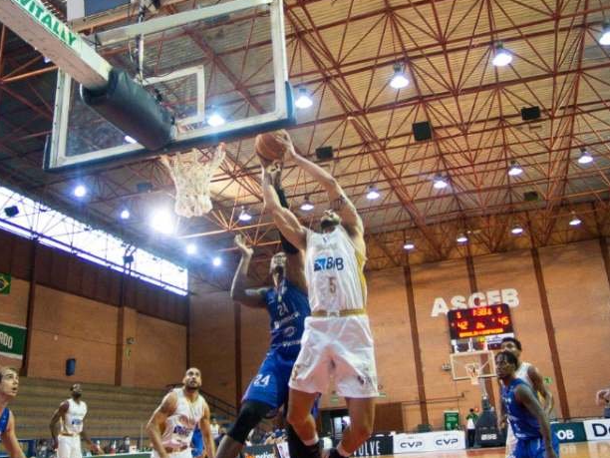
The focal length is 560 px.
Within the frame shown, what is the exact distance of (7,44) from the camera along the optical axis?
657 inches

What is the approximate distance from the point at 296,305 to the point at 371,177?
20.1 m

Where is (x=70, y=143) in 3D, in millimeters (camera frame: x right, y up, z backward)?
(-2489, 901, -6370)

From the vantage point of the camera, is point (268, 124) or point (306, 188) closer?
point (268, 124)

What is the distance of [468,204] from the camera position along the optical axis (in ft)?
91.8

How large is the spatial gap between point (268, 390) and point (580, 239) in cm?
2765

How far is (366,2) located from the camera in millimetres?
15728

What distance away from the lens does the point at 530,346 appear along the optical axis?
26.8 m

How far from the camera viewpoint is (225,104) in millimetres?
19356

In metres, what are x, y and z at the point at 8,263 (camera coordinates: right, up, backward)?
(-11.94, -1.49, -24.03)

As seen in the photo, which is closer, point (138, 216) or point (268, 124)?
point (268, 124)

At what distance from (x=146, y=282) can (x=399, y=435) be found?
51.7 ft

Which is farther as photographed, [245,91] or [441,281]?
[441,281]

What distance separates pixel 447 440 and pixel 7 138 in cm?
2036

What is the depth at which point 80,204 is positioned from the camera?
26.6 metres

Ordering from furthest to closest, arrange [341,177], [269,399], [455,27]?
[341,177]
[455,27]
[269,399]

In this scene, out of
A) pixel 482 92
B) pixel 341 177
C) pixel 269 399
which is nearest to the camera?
pixel 269 399

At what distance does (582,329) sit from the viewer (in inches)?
1045

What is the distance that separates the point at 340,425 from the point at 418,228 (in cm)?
1117

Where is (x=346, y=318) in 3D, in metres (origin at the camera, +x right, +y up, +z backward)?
(0.31, -0.66, -4.08)

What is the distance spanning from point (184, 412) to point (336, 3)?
40.9 feet

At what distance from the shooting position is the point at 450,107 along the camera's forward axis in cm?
2022

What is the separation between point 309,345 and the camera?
4.11 meters
